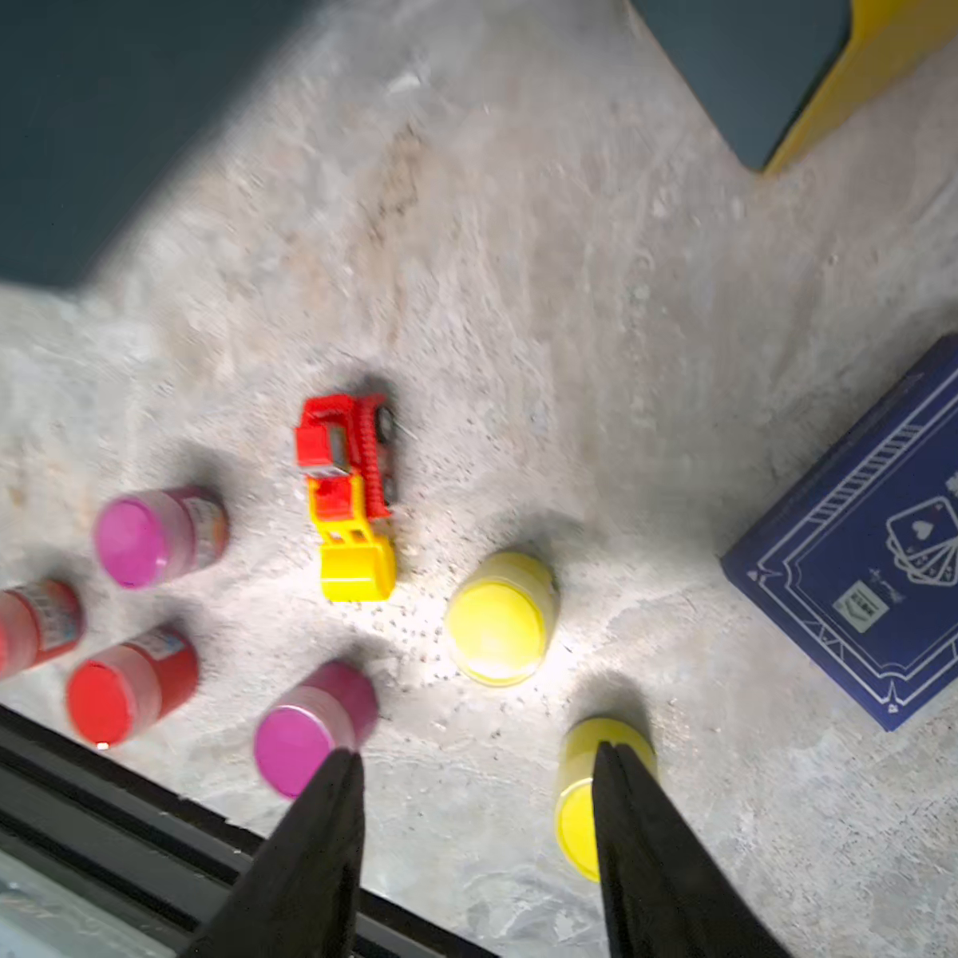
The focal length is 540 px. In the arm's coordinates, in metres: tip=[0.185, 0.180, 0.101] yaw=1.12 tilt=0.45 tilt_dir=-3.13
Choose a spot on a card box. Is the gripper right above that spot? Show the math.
Card box: at (942, 529)
Going straight down, the gripper lands at: (516, 638)
Error right in the image ≈ 0.116 m
Error up in the image ≈ 0.034 m
Image right, in the arm's axes = (cos(yaw), sin(yaw)) = (cos(1.12), sin(1.12)) = (0.436, 0.900)
Image up, in the arm's axes = (-sin(yaw), cos(yaw)) = (-0.900, 0.436)
Move = error right * image right + error up * image up = 0.116 * (0.436, 0.900) + 0.034 * (-0.900, 0.436) = (0.020, 0.119) m
Goal = tip + move = (0.185, 0.180) + (0.020, 0.119) = (0.205, 0.299) m
Length of the move = sqrt(0.020^2 + 0.119^2) = 0.121 m
Lined up (within 0.02 m)? 0.121 >= 0.02, so no
